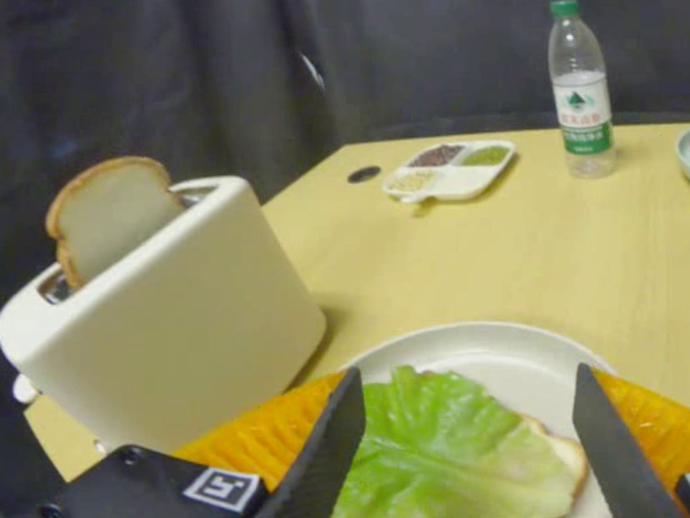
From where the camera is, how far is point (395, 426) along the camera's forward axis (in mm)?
252

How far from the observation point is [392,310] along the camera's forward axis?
15.69 inches

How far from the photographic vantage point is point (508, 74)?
0.756 m

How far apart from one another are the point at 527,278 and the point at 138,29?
0.847 meters

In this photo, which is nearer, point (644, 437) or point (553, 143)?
point (644, 437)

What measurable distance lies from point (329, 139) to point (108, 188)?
841mm

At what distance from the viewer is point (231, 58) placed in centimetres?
84.5

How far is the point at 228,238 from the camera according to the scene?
30.0 centimetres

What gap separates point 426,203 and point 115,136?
59.3 cm

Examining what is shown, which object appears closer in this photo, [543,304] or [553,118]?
[543,304]

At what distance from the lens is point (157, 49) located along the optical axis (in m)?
0.729

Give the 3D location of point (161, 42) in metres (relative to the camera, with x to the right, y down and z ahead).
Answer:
(-0.404, -0.454, 0.729)

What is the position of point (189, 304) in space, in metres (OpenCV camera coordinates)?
(-0.103, 0.035, 0.275)

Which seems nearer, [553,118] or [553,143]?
[553,143]

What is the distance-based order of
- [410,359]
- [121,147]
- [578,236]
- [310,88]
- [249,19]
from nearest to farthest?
[410,359], [578,236], [121,147], [249,19], [310,88]

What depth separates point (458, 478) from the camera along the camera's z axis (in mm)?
206

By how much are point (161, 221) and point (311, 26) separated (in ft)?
2.699

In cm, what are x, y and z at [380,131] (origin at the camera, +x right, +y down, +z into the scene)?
(7.4, -34.0, 99.7)

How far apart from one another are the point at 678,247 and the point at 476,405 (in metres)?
0.246

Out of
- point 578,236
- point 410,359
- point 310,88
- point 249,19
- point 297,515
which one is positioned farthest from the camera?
point 310,88

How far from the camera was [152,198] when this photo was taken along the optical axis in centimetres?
28.5

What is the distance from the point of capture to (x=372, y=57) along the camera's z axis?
89.7 centimetres

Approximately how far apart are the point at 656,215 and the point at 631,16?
49.4 centimetres
